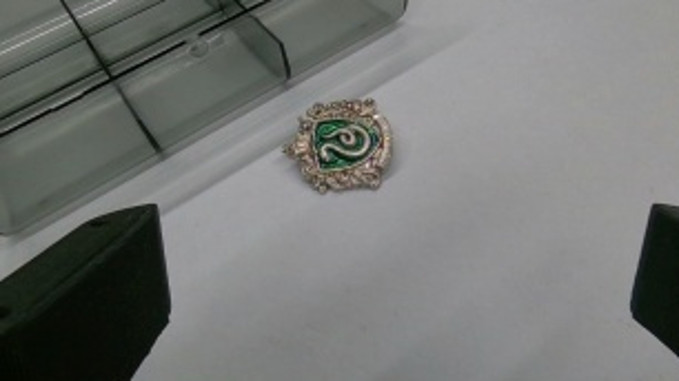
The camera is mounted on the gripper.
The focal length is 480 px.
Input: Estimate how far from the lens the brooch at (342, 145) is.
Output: Roughly 17.4 centimetres from the viewpoint.
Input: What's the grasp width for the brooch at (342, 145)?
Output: It's about 3.8 centimetres across.
